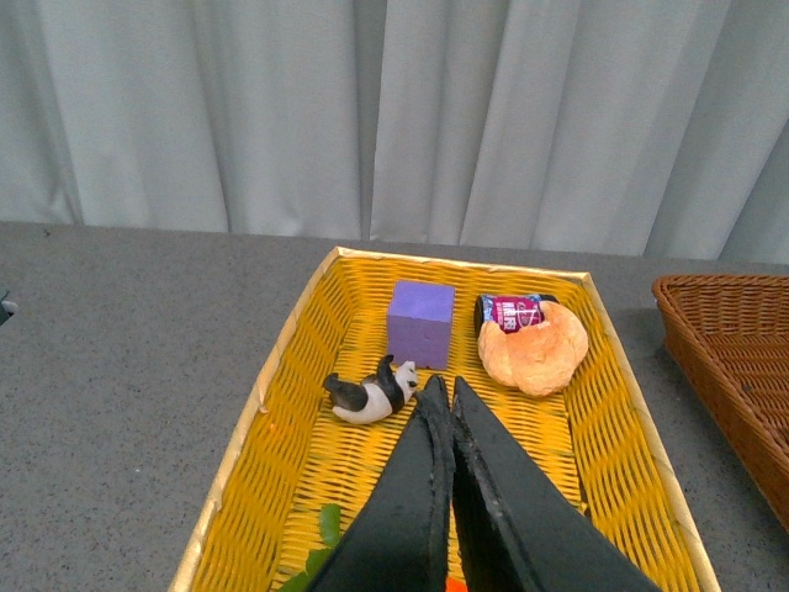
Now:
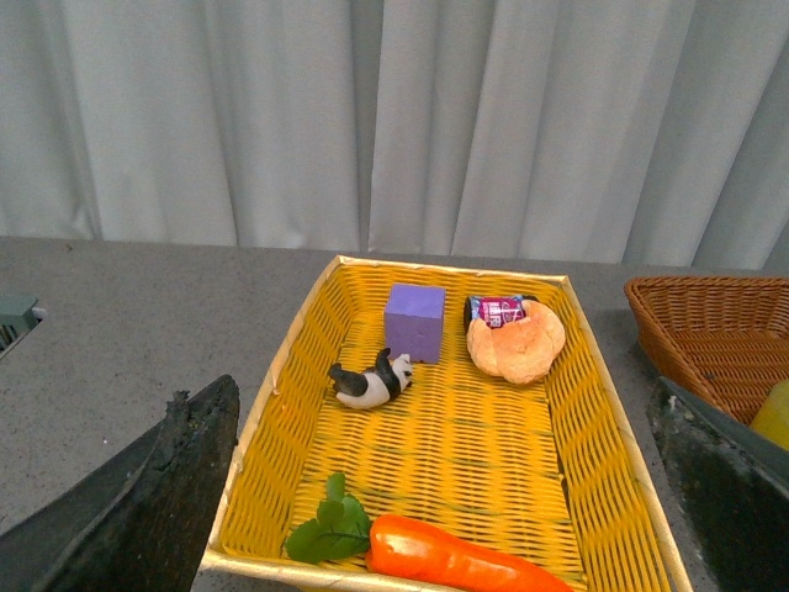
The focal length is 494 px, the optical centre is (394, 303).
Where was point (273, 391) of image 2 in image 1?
[259, 409]
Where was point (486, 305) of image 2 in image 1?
[499, 305]
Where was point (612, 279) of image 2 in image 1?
[633, 273]
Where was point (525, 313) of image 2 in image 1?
[544, 316]
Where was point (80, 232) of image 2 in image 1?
[59, 216]
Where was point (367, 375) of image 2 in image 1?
[368, 386]
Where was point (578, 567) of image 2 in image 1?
out of view
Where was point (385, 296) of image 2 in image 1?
[388, 292]
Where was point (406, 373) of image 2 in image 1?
[410, 383]
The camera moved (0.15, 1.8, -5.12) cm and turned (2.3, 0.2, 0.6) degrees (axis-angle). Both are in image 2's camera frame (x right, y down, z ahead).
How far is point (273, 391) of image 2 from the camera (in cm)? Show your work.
Match in image 1: (259, 409)
Lens distortion: small
With the camera's turn undone = (259, 409) rotated by (-2.3, -0.2, -0.6) degrees = (257, 431)
Shift in y = 431 - 391 = 40 px
Pixels from centre = 431 - 303 = 128 px
Depth = (focal length · move down - pixels from centre · move ahead) / shift = (494 · 1.8 - 128 · (-5.12)) / 40 = (889.2 - (-655.36)) / 40 = 1544.56 / 40 = 38.6 cm
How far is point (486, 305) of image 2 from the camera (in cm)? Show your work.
Match in image 1: (499, 305)
Lens distortion: small
With the camera's turn undone = (499, 305) rotated by (-2.3, -0.2, -0.6) degrees = (497, 324)
Shift in y = 324 - 305 = 19 px
Pixels from centre = 324 - 303 = 21 px
Depth = (focal length · move down - pixels from centre · move ahead) / shift = (494 · 1.8 - 21 · (-5.12)) / 19 = (889.2 - (-107.52)) / 19 = 996.72 / 19 = 52.5 cm
